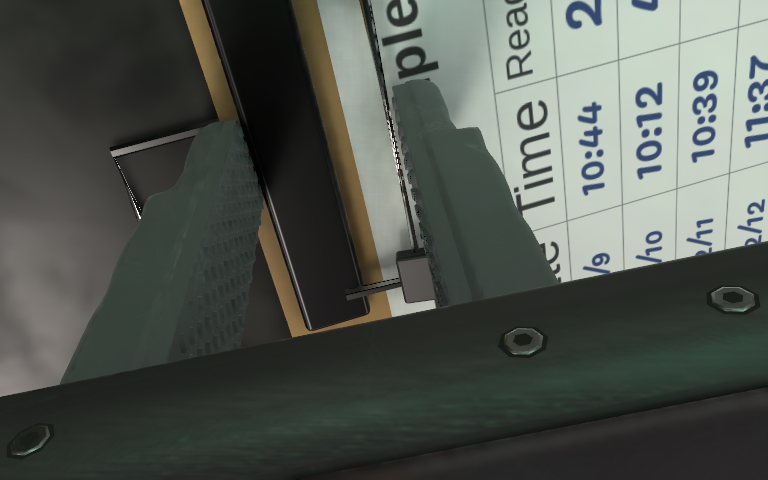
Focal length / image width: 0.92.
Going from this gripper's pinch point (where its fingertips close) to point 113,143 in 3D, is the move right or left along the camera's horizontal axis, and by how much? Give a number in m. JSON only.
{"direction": "left", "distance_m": 0.053}

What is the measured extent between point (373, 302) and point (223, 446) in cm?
15.0

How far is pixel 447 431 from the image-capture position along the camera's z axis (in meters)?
0.062

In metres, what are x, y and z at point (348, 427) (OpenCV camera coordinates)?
(-0.003, 0.017, 0.064)

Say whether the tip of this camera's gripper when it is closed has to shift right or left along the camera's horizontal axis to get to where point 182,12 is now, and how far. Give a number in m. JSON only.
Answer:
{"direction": "left", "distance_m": 0.033}

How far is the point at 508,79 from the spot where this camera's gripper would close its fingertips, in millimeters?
52

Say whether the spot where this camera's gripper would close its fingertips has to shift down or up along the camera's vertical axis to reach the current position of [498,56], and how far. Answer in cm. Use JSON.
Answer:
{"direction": "up", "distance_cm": 2.4}

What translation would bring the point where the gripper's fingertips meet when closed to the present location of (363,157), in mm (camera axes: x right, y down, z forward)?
(10, 2, 8)

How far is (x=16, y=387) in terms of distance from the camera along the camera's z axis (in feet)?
0.676

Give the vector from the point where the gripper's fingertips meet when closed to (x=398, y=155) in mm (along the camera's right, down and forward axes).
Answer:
(19, 3, 1)

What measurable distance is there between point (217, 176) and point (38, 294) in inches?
3.15

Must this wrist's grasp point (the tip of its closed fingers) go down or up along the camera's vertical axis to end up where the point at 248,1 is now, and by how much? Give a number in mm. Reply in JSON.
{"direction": "up", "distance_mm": 30}

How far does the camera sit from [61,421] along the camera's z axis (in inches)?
2.88

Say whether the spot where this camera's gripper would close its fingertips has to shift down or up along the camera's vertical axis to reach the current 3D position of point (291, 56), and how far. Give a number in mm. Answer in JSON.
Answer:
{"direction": "up", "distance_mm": 19}

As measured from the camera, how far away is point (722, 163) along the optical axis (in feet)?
0.718

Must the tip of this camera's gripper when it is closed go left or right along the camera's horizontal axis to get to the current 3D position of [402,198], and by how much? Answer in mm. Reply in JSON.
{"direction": "right", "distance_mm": 20}

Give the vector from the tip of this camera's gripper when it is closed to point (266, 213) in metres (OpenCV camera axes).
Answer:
(-0.017, 0.017, 0.010)

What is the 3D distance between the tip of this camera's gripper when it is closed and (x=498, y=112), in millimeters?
49

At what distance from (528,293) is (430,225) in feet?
0.132

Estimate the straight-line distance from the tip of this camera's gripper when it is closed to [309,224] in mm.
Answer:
22
